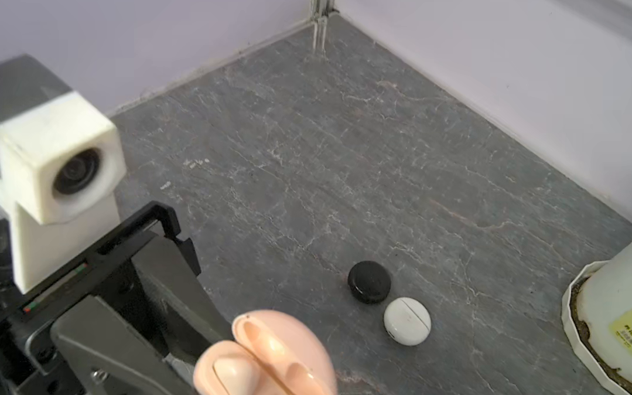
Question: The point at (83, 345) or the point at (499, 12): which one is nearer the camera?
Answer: point at (83, 345)

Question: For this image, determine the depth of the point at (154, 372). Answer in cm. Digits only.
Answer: 13.5

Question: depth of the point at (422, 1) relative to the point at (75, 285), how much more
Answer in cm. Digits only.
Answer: 56.9

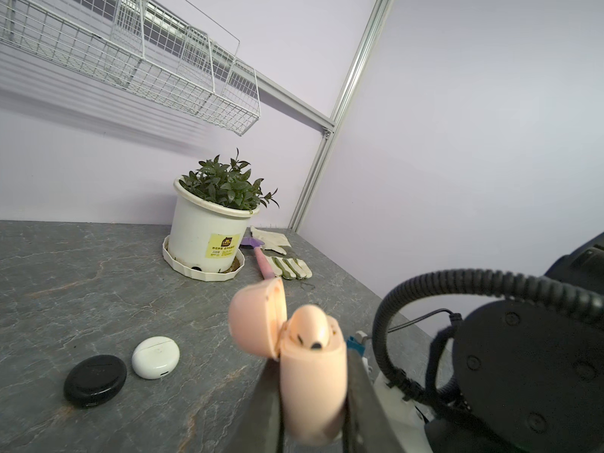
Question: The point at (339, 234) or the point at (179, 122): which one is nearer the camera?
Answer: point at (179, 122)

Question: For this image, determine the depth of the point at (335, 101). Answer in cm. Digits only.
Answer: 90.3

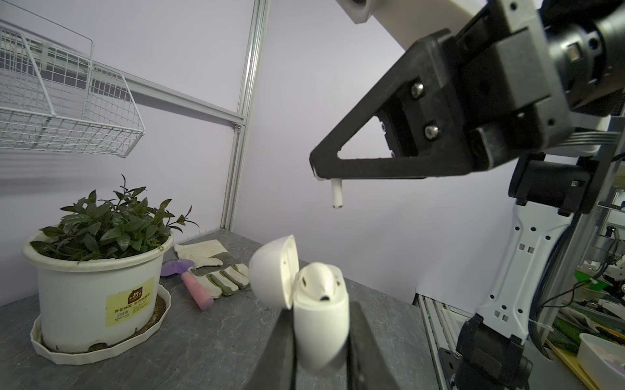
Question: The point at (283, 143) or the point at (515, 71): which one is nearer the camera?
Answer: point at (515, 71)

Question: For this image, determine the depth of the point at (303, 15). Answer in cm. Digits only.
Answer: 74.6

